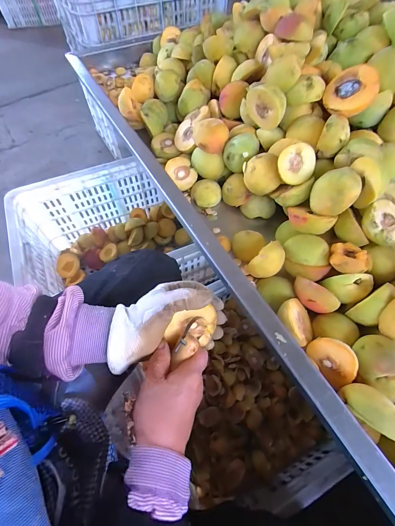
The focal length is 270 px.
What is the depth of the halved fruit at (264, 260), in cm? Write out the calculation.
Opposite edges: (278, 242), (248, 274)
Actual size ≈ 6.2 cm
Size in pixels = √((278 − 248)² + (274 − 242)²) = 44 px
Distance from the camera = focal length × actual size ÷ size in pixels = 270 × 6.2 ÷ 44 = 38.0 cm
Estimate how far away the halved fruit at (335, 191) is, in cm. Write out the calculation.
Opposite edges: (310, 191), (361, 191)
Actual size ≈ 6.9 cm
Size in pixels = 361 − 310 = 51 px
Distance from the camera = focal length × actual size ÷ size in pixels = 270 × 6.9 ÷ 51 = 36.5 cm
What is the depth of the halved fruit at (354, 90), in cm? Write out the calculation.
Opposite edges: (324, 90), (379, 90)
Actual size ≈ 8.1 cm
Size in pixels = 379 − 324 = 55 px
Distance from the camera = focal length × actual size ÷ size in pixels = 270 × 8.1 ÷ 55 = 39.8 cm
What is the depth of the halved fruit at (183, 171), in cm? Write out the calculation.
Opposite edges: (170, 159), (191, 187)
Actual size ≈ 6.4 cm
Size in pixels = √((191 − 170)² + (187 − 159)²) = 35 px
Distance from the camera = focal length × actual size ÷ size in pixels = 270 × 6.4 ÷ 35 = 49.4 cm
